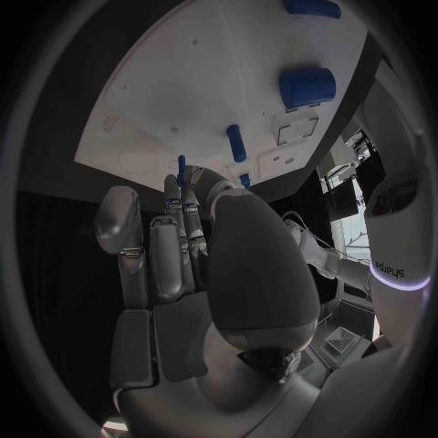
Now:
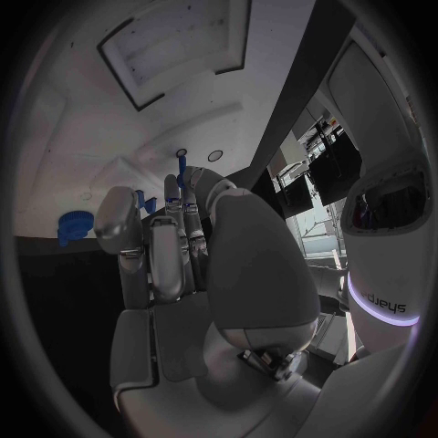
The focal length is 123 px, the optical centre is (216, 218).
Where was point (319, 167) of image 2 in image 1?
[364, 172]
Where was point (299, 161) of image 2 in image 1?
[347, 164]
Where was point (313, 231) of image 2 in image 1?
[358, 241]
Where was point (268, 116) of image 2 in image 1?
[318, 142]
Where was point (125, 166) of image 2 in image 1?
[250, 160]
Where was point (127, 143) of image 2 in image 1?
[258, 151]
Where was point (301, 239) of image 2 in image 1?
[345, 247]
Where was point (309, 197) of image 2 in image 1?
[355, 202]
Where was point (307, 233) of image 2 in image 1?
[352, 242]
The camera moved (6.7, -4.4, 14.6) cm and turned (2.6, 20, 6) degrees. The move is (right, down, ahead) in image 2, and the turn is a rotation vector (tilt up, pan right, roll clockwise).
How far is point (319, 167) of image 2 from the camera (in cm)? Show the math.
Match in image 1: (364, 172)
Lens distortion: too large to triangulate
Depth by eye ≈ 83.1 cm
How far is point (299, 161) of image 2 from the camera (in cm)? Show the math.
Match in image 1: (347, 164)
Lens distortion: too large to triangulate
Depth by eye ≈ 131.1 cm
